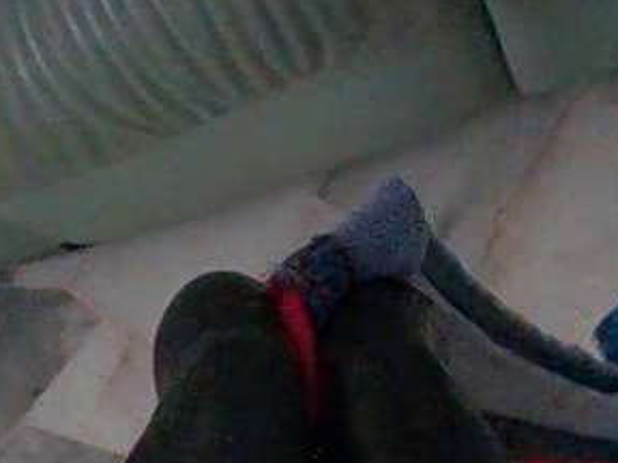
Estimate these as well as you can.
Q1. distance camera the point at (91, 264)
A) 0.96 meters
B) 0.53 meters
C) 1.72 meters
A1. A) 0.96 meters

Q2. Which is at a greater distance from the camera, the point at (299, 453) or the point at (505, 236)?
A) the point at (505, 236)
B) the point at (299, 453)
A2. A) the point at (505, 236)

Q3. Check whether the point at (200, 127) lies at a greater depth than the point at (372, 1).
A) No
B) Yes
A3. B) Yes

Q4. I want to know how far the point at (303, 43) is from the camera.
A) 0.95 meters
B) 0.24 meters
C) 0.60 meters
D) 0.38 meters
A4. C) 0.60 meters

Q5. Estimate the real-world distance between the point at (303, 43) and the point at (91, 264).
A) 0.27 meters
B) 0.46 meters
A5. B) 0.46 meters

Q6. Depth reading at the point at (475, 76)?
A) 0.70 meters
B) 0.17 meters
C) 0.34 meters
A6. A) 0.70 meters

